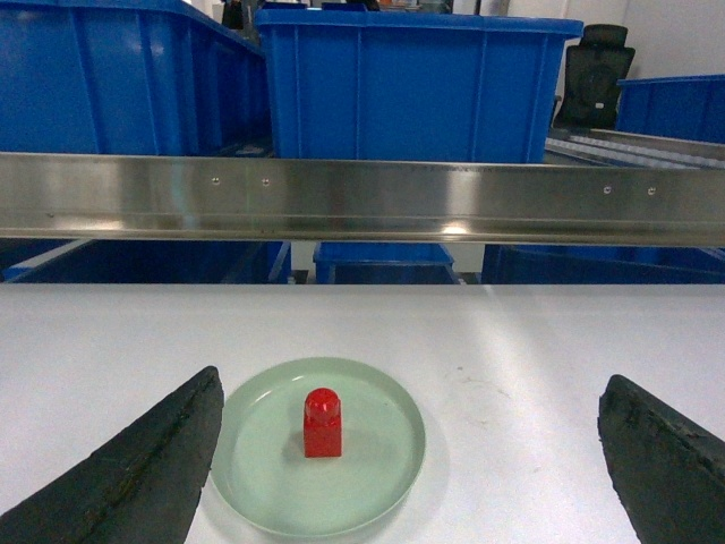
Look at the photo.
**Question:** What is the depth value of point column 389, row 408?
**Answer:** Close to 428 mm.

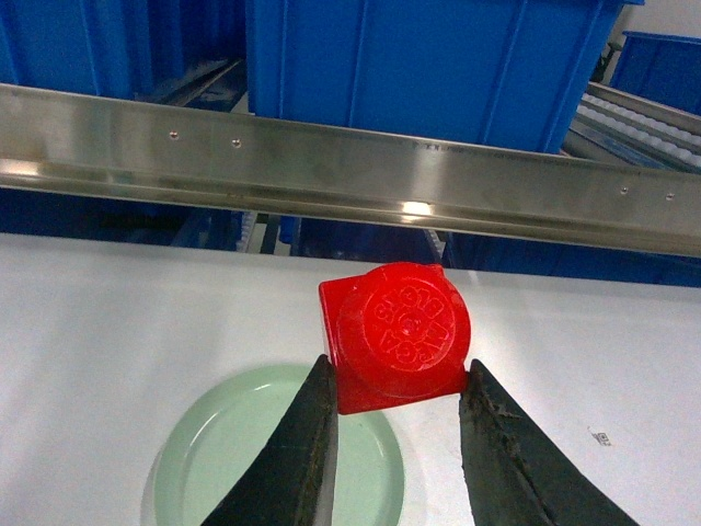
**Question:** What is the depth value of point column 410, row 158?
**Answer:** Close to 436 mm.

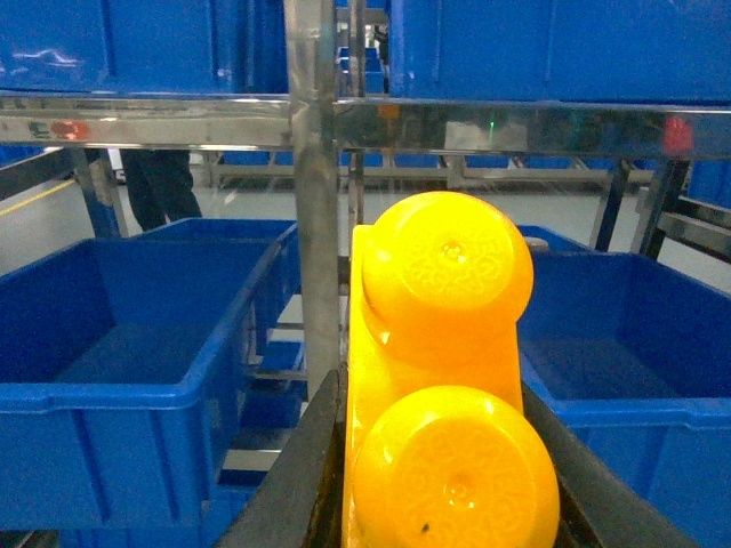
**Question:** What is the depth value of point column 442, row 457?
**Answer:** Close to 62 mm.

